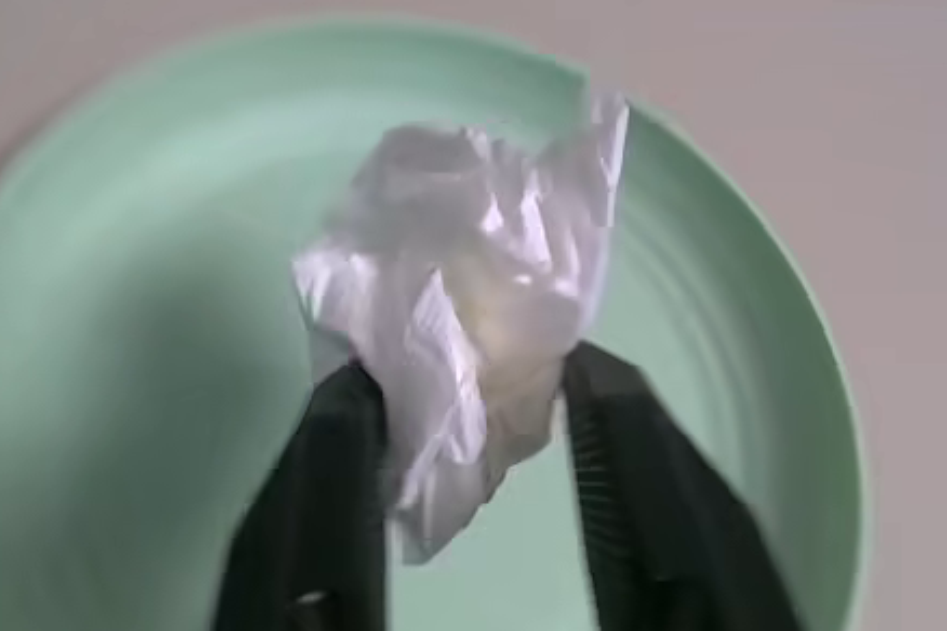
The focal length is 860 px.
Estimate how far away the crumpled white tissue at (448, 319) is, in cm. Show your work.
Actual size: about 4.0 cm
Edge pixels: (301, 298), (581, 339)
Apparent size = sqrt((581 - 301)^2 + (339 - 298)^2) = 283 px
Distance from the camera = focal length * actual size / apparent size = 860 * 4.0 / 283 = 12.2 cm
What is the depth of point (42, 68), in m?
0.22
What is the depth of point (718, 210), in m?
0.24
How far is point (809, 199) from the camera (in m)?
0.28
